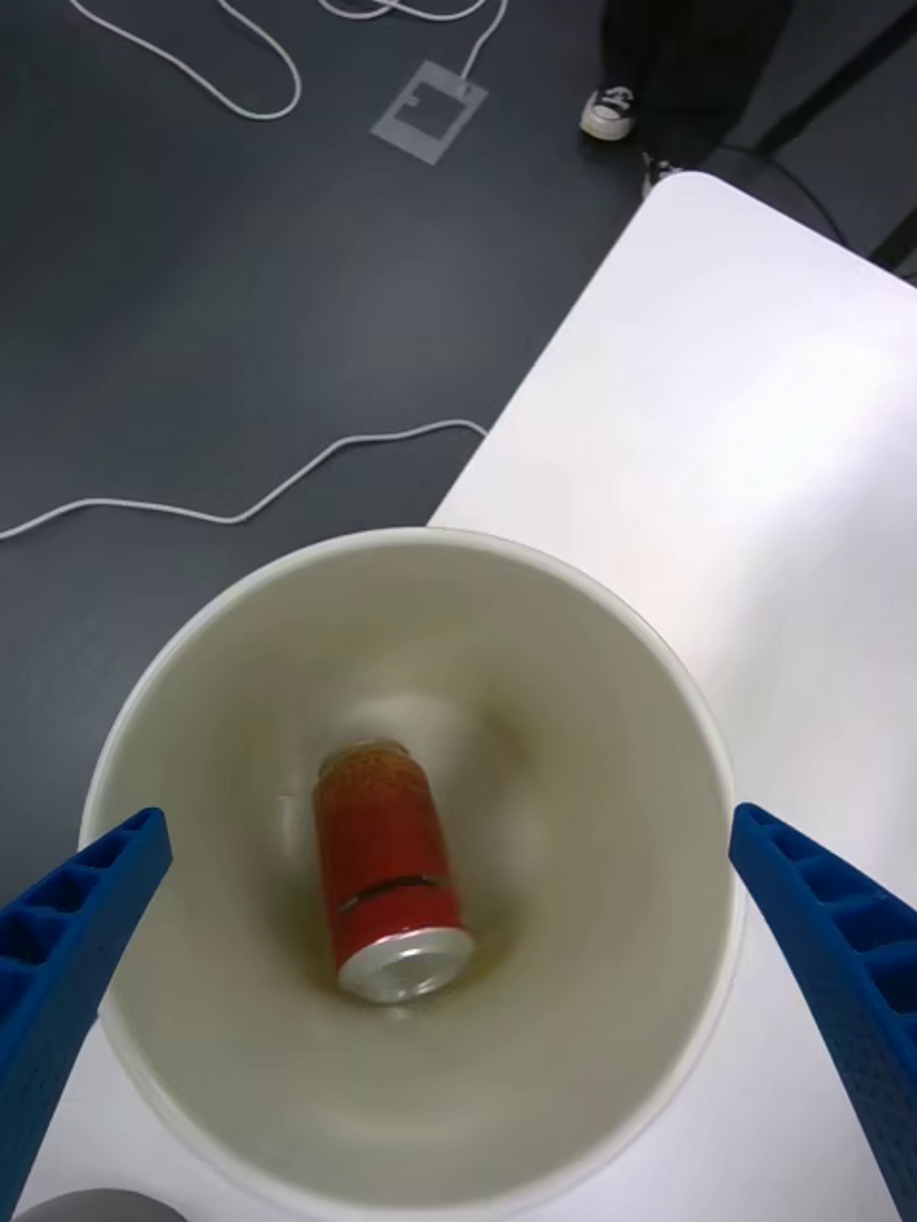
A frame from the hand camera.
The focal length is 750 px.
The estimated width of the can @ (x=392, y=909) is 54 millimetres.
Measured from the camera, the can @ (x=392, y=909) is 294 millimetres away.
